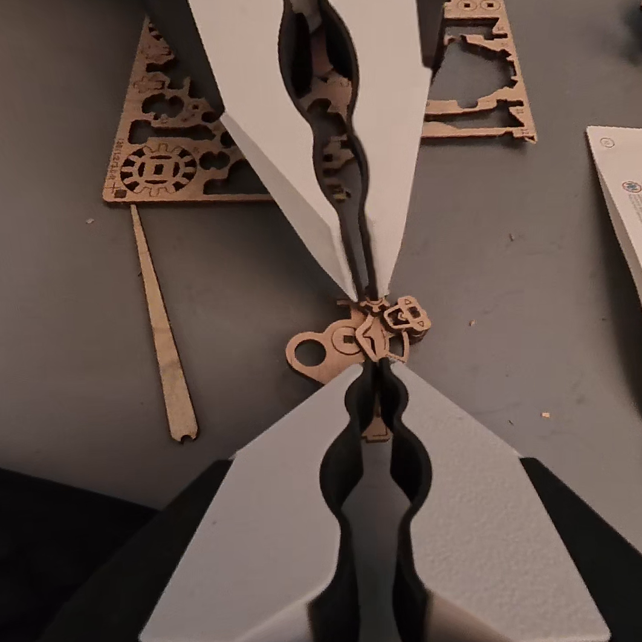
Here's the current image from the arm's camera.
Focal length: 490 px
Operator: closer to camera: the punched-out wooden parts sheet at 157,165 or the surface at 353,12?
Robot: That's the surface at 353,12.
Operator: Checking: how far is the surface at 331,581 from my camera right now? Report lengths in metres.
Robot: Roughly 0.066 m.
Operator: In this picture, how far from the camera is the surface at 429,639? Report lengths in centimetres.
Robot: Maybe 6.2 cm.
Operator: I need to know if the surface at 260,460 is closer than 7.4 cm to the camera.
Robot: No.
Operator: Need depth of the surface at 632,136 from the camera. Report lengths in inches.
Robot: That's 9.0 in.
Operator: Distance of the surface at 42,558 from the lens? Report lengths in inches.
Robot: 5.0 in from the camera.
